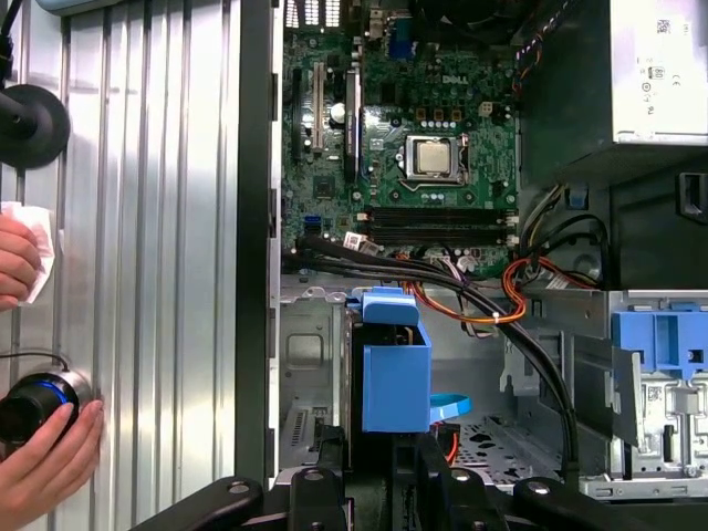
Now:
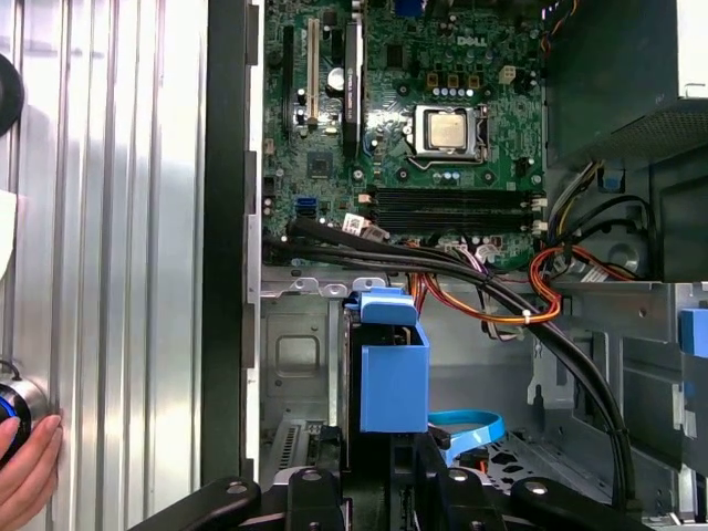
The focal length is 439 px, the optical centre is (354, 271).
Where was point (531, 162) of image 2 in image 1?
[506, 184]
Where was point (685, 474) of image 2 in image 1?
[615, 442]
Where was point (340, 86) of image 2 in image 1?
[341, 120]
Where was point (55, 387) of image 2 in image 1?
[97, 377]
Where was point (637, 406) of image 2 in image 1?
[584, 391]
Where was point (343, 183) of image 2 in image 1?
[344, 202]
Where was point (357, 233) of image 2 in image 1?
[356, 248]
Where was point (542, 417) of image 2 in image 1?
[516, 405]
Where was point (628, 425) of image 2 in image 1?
[576, 405]
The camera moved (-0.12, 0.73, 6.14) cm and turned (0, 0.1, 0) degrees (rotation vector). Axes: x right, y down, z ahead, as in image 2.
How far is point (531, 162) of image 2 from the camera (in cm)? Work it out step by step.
Same point in image 1: (506, 184)
Lens distortion: small
With the camera's turn undone = (506, 184) rotated by (0, -0.1, 0) degrees = (505, 184)
Shift in x = 505 - 531 = -26 px
Pixels from centre = 505 - 354 = 151 px
Depth = (focal length · move right - pixels from centre · move ahead) / shift = (439 · (-0.12) - 151 · 6.14) / (-26) = (-52.68 - 927.14) / (-26) = -979.82 / (-26) = 37.7 cm
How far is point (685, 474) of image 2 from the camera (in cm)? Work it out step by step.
Same point in image 1: (615, 442)
Lens distortion: small
With the camera's turn undone = (615, 442) rotated by (0, -0.1, 0) degrees = (614, 442)
Shift in x = 614 - 685 = -71 px
Pixels from centre = 614 - 354 = 260 px
Depth = (focal length · move right - pixels from centre · move ahead) / shift = (439 · (-0.12) - 260 · 6.14) / (-71) = (-52.68 - 1596.4) / (-71) = -1649.08 / (-71) = 23.2 cm
